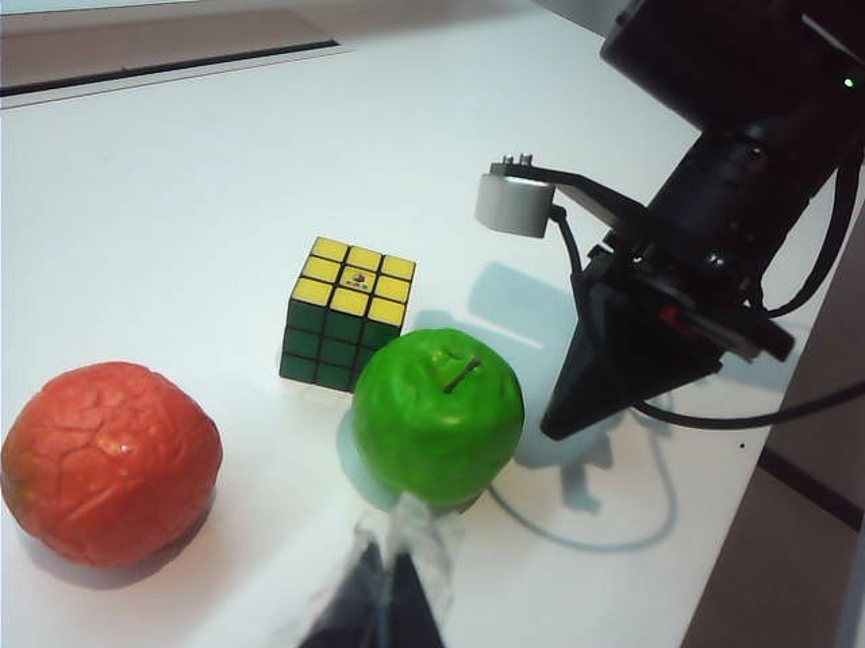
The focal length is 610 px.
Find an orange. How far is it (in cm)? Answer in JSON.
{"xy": [112, 455], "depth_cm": 20.7}
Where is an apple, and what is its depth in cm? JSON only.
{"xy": [437, 405], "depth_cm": 25.3}
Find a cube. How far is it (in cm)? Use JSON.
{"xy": [349, 296], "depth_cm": 30.7}
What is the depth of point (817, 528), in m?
1.32
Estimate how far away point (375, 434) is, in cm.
25.9
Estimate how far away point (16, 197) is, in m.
0.38
